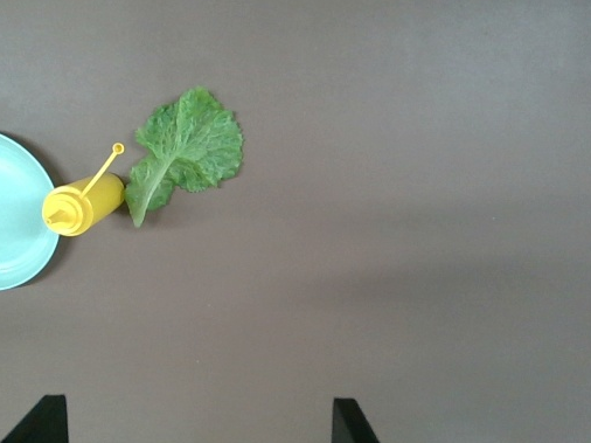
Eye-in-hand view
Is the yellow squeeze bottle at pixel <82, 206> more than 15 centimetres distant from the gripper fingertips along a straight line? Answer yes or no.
Yes
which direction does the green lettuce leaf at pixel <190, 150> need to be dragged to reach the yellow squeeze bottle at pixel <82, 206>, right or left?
left
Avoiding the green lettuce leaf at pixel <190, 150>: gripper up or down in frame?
down
